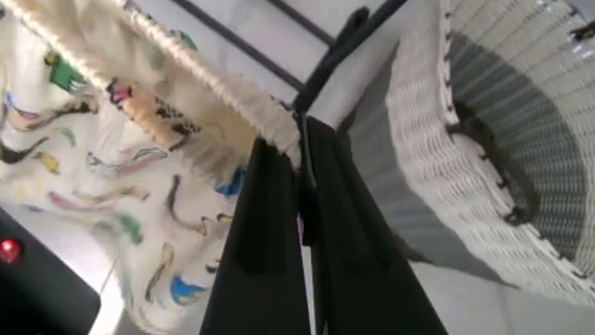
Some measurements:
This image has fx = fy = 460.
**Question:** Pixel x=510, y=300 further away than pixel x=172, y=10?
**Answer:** Yes

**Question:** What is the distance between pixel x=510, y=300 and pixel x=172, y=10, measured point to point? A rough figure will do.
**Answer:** 98cm

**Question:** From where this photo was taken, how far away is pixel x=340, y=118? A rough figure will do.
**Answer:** 103cm

